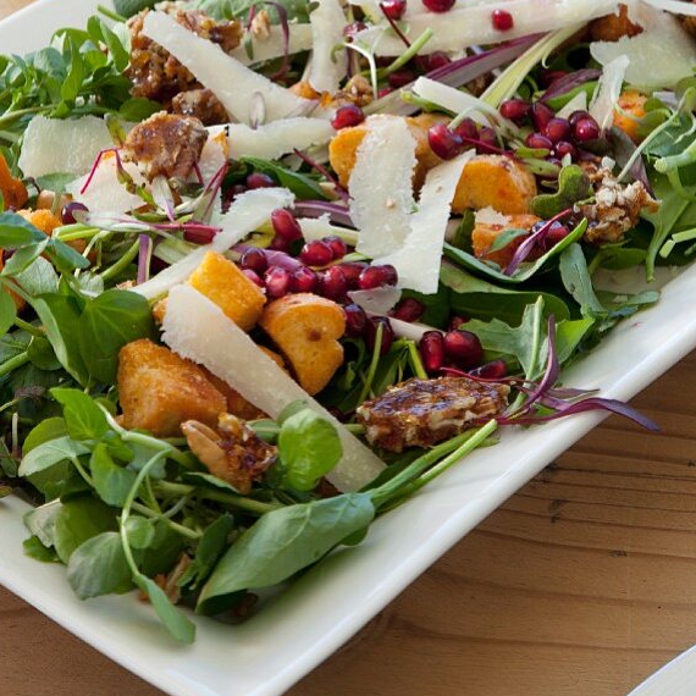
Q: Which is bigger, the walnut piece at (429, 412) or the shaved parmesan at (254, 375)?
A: the shaved parmesan
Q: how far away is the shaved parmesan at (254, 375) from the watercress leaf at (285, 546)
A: ~48 mm
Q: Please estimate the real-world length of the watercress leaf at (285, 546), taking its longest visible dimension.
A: ~41 mm
